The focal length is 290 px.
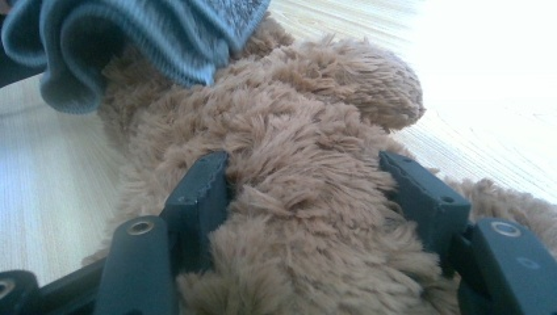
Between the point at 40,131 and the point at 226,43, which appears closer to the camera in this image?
the point at 226,43

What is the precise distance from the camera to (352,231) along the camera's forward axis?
7.9 cm

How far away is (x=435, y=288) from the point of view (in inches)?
2.82

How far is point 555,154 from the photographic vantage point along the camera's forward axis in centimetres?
20.2

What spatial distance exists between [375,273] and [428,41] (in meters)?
0.346

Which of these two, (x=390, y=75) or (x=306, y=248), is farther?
(x=390, y=75)

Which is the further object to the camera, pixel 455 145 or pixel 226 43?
pixel 455 145

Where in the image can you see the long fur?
(309,215)

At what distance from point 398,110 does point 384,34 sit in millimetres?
281

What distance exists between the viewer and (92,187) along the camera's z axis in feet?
0.731

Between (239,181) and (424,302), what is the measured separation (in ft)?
0.199

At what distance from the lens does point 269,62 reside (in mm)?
144

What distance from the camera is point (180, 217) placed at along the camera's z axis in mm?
70

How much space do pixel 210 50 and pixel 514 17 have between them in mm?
410

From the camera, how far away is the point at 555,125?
0.728ft

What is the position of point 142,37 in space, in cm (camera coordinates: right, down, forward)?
(-6.1, -5.4, 12.8)

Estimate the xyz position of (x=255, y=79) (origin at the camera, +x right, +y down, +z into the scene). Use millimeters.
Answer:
(-10, -36, 131)

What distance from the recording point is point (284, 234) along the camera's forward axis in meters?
0.079
